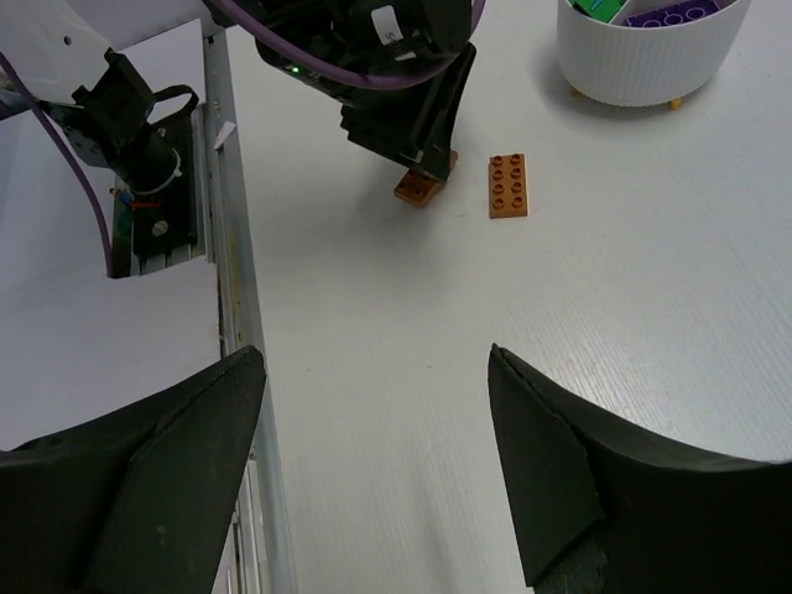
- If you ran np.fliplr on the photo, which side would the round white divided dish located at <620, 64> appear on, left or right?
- Left.
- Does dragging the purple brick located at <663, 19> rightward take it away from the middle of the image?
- Yes.
